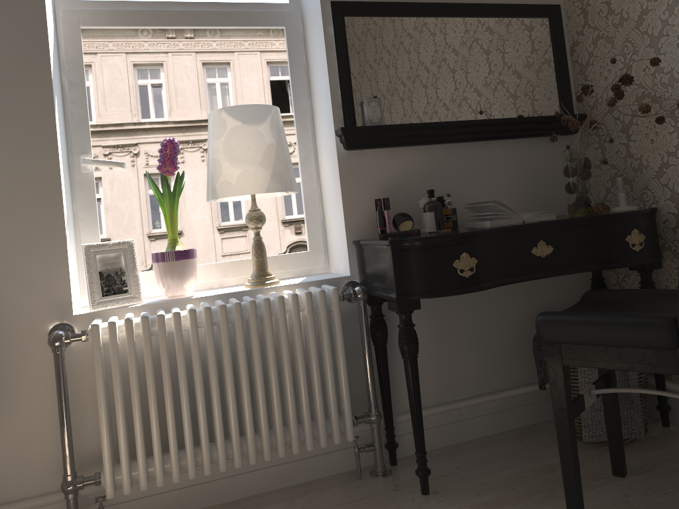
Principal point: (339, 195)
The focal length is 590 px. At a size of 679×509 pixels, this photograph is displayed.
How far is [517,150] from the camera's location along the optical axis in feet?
8.04

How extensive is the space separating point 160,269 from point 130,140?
0.53 metres

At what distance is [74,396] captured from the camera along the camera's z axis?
6.12 ft

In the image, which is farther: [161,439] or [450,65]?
[450,65]

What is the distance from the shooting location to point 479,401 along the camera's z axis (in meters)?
2.29

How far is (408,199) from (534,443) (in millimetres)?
1022

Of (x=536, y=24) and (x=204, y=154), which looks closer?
(x=204, y=154)

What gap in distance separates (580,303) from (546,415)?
807mm

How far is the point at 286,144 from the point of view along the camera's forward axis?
2165mm

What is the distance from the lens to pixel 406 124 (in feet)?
7.30

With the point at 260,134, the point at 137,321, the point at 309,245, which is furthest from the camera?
the point at 309,245

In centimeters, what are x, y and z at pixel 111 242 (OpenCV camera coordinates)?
(-78, 16, 200)

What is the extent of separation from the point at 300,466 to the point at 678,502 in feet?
3.85

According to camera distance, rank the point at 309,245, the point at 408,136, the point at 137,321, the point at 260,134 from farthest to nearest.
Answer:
the point at 309,245 → the point at 408,136 → the point at 260,134 → the point at 137,321

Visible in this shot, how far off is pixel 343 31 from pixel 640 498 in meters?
1.82

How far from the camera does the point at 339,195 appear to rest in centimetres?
222

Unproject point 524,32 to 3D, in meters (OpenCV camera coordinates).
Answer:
(0.79, -0.70, 2.50)

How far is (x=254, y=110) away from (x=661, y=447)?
1842 millimetres

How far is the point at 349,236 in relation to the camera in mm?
2191

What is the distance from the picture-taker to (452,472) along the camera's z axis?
201 cm

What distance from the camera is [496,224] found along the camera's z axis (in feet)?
6.82

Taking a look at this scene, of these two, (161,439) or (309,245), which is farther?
(309,245)

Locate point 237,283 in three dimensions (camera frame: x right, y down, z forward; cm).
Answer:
(-40, 35, 231)
